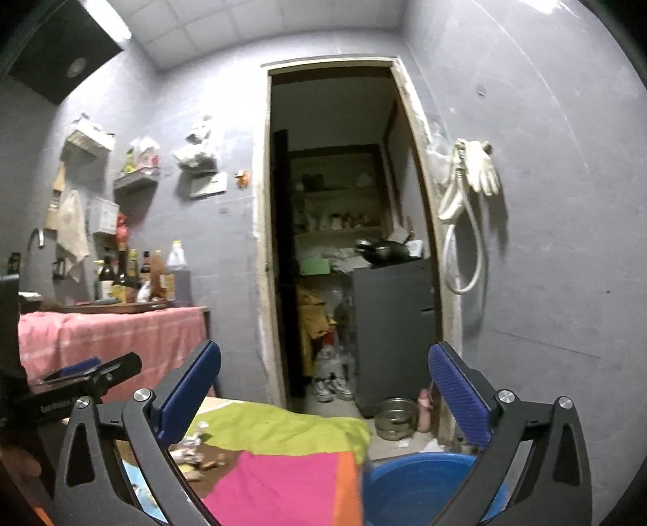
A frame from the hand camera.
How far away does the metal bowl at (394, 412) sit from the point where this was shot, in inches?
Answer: 41 inches
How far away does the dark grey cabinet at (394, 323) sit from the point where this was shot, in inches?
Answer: 48 inches
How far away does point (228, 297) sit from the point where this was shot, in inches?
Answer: 35 inches
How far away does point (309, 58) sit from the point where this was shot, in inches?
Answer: 38 inches
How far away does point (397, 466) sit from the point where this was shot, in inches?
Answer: 15 inches
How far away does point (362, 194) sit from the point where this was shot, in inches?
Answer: 87 inches
